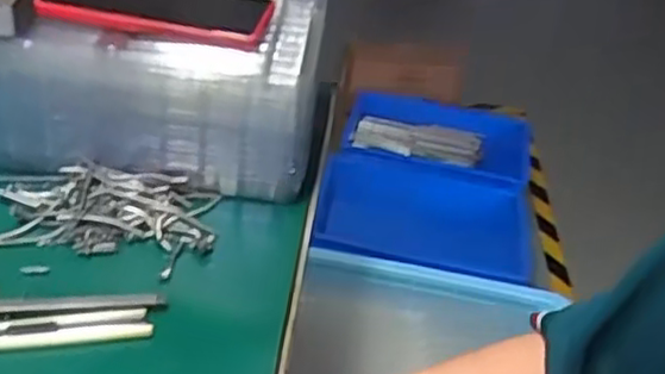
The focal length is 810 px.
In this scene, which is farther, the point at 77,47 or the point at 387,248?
the point at 387,248

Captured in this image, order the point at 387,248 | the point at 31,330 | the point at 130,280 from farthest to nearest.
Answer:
the point at 387,248 > the point at 130,280 > the point at 31,330

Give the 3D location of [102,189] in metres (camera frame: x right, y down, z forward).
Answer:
(-0.158, 0.002, 0.542)

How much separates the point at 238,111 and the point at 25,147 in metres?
0.16

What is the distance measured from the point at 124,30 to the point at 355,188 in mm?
1010

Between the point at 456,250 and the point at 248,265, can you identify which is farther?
the point at 456,250

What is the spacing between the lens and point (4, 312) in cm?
44.5

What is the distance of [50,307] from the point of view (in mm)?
453

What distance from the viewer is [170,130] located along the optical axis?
0.55 metres

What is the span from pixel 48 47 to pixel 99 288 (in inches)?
6.39

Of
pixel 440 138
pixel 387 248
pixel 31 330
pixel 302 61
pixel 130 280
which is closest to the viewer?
pixel 31 330

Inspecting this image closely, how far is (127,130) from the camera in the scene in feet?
1.80

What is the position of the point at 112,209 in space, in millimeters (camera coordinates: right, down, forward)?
(-148, 15, 532)

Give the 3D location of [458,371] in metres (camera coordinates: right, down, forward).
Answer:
(0.056, 0.083, 0.373)

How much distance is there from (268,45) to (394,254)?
965 millimetres

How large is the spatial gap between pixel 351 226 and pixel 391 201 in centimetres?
10.2

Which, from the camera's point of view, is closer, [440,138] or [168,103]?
[168,103]

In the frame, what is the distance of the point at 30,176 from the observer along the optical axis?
56.5cm

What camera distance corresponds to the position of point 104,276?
0.50 metres

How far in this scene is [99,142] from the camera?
555 mm

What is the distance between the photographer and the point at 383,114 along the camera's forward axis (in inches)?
75.33

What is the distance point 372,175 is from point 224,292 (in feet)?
3.49

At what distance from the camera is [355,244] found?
1478 millimetres
